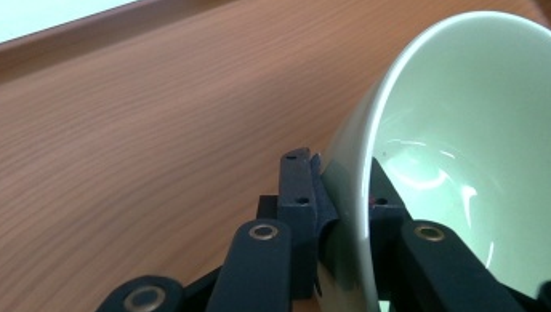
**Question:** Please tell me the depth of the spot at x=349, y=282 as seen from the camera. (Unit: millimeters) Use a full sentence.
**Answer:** The camera sees the spot at x=349, y=282 at a depth of 78 mm.

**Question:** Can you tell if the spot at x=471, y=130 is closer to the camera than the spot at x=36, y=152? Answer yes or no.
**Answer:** No.

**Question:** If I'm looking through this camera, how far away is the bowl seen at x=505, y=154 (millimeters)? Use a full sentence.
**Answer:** The bowl seen at x=505, y=154 is at a depth of 159 mm.

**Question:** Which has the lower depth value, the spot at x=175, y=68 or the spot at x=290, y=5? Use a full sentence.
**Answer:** The spot at x=175, y=68 and the spot at x=290, y=5 differ in depth, and the closer of them is the spot at x=175, y=68.

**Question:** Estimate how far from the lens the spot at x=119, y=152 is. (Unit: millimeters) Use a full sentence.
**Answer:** Relative to the camera, the spot at x=119, y=152 sits at a depth of 137 mm.

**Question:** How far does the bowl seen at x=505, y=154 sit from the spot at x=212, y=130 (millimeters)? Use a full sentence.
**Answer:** The direct distance between the spot at x=212, y=130 and the bowl seen at x=505, y=154 works out to 136 mm.

